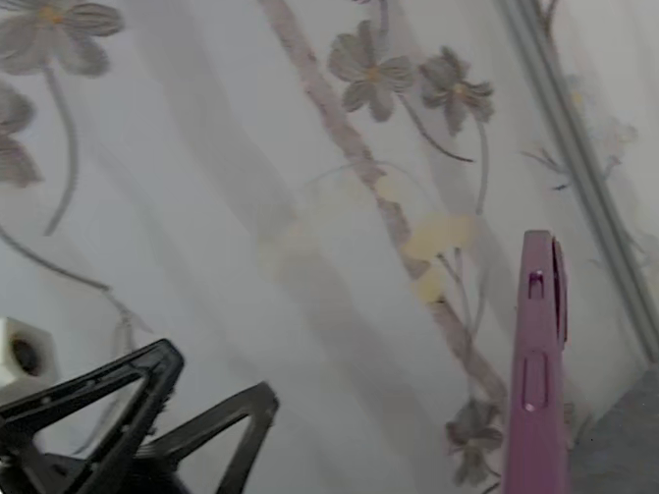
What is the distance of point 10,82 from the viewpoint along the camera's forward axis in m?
0.674

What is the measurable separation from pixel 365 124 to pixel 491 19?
20.7 cm

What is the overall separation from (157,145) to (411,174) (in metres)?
0.264

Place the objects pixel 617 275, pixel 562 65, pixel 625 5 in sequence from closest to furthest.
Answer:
pixel 625 5
pixel 562 65
pixel 617 275

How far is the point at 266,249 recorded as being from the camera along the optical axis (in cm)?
74.8

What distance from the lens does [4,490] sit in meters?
0.295

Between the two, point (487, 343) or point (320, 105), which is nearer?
point (320, 105)

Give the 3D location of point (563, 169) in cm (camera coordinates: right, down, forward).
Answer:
(31.4, -9.9, 85.0)

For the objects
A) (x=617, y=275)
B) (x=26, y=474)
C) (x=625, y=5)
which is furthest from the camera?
(x=617, y=275)

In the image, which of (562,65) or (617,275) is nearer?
(562,65)

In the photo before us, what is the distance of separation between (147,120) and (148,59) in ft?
0.174

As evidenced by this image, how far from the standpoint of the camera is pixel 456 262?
0.816 metres

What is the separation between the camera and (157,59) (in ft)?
2.312

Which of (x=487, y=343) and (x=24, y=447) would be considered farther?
(x=487, y=343)

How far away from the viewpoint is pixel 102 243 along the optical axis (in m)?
0.704

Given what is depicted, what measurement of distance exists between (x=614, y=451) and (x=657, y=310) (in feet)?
0.706

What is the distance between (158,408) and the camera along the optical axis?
11.87 inches

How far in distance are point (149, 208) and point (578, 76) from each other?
501 mm

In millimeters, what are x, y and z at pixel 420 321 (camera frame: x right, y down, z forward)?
(115, 83, 808)

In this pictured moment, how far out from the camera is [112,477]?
11.44 inches

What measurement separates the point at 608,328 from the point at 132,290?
600 mm

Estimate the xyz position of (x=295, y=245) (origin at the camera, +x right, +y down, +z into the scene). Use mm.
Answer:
(-26, -3, 756)

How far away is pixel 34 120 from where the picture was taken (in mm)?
682
